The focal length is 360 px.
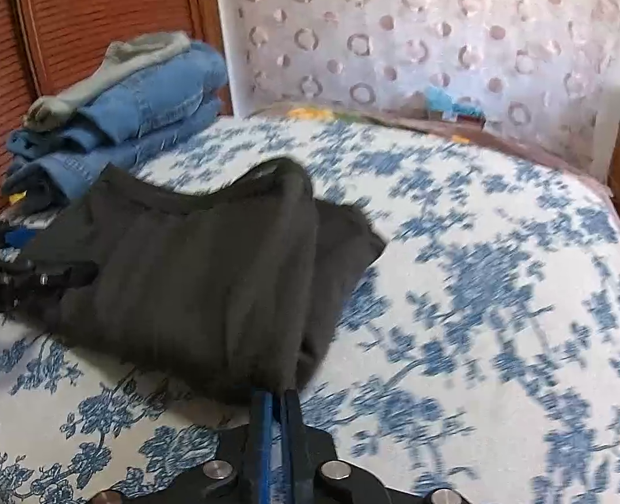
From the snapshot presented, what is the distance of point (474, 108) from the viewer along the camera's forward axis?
173.3 centimetres

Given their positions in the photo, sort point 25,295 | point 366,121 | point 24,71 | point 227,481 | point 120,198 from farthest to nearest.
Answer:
point 366,121, point 24,71, point 120,198, point 25,295, point 227,481

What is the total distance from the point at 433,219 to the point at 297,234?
0.14m

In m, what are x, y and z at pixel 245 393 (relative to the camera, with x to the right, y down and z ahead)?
(-0.026, 0.056, 0.134)

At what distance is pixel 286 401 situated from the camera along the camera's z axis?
10.6 cm

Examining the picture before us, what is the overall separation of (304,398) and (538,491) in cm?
12.1

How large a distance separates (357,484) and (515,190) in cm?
34.3

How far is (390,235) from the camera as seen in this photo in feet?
0.83

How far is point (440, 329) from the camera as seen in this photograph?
0.603ft

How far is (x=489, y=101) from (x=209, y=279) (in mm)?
2084

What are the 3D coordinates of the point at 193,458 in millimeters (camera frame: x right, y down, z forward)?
(-49, 87, 128)

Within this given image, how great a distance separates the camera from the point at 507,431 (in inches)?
5.26

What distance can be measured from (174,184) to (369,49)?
1926mm

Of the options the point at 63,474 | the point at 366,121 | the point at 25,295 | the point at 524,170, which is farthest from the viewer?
the point at 366,121

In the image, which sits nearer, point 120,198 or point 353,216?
point 353,216

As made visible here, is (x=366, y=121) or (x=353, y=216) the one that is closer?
(x=353, y=216)

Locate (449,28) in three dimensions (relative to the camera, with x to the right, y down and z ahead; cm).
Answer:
(78.2, -125.4, 158.2)

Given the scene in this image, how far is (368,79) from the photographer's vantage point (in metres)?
1.94

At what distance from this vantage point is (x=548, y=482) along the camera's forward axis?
110 mm

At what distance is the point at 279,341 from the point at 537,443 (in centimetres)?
13.3

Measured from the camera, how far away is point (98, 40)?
787 millimetres

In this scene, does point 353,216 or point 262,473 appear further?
point 353,216

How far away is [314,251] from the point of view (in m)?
0.17
